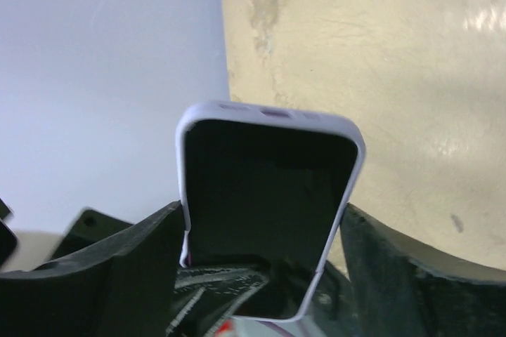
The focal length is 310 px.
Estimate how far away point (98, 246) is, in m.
0.090
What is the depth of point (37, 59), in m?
0.460
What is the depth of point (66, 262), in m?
0.080
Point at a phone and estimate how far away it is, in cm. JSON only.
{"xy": [271, 159], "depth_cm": 11.8}
